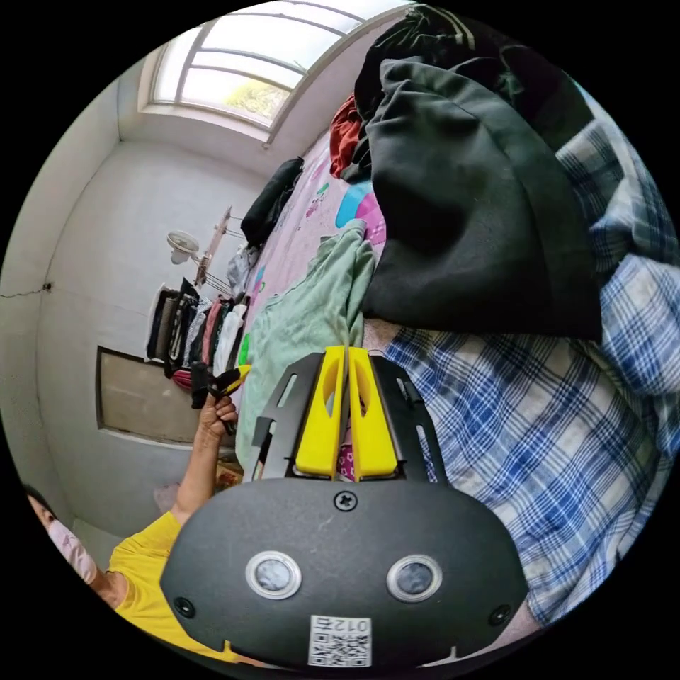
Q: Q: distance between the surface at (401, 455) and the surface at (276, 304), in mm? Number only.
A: 494
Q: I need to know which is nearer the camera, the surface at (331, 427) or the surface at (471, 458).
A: surface at (331, 427)
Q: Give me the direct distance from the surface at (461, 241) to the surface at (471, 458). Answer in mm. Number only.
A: 156
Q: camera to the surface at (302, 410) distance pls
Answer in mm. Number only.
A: 77
